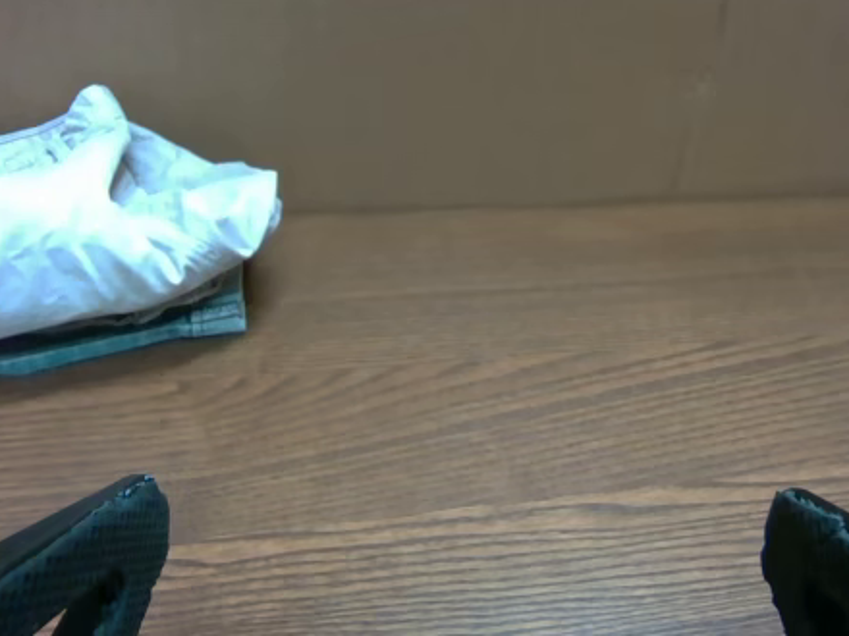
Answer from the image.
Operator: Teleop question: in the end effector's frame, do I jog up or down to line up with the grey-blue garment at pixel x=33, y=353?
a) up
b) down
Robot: b
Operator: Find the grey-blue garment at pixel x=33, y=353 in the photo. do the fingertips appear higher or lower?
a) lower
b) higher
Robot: a
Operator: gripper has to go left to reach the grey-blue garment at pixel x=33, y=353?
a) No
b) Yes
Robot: b
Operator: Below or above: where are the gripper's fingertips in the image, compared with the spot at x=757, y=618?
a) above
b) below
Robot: a
